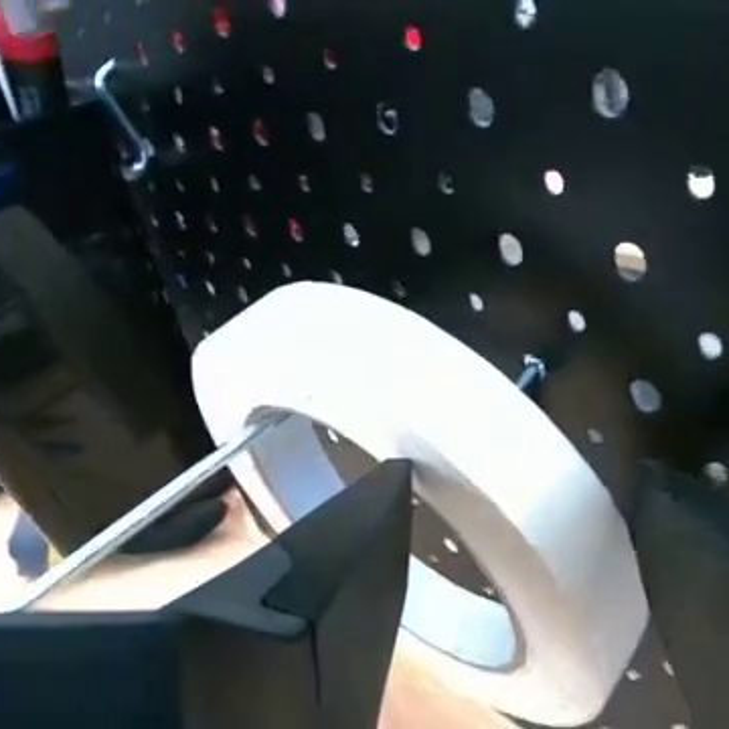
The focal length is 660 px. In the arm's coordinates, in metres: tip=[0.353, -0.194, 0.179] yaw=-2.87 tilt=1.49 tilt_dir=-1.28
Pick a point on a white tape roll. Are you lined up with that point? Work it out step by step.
White tape roll: pixel (325, 355)
Spot straight below the gripper: (523, 479)
Error right in the picture ≈ -0.029 m
Error up in the picture ≈ 0.015 m
Picture right, in the arm's axes = (cos(yaw), sin(yaw)) = (cos(-2.87), sin(-2.87)) = (-0.963, -0.268)
Picture up, in the arm's axes = (-sin(yaw), cos(yaw)) = (0.268, -0.963)
Move = error right × picture right + error up × picture up = -0.029 × (-0.963, -0.268) + 0.015 × (0.268, -0.963) = (0.032, -0.007) m
Goal = tip + move = (0.353, -0.194) + (0.032, -0.007) = (0.385, -0.201) m
Distance to move = √(0.032² + (-0.007)²) = 0.033 m
Lined up (within 0.02 m)? 0.033 ≥ 0.02, so no
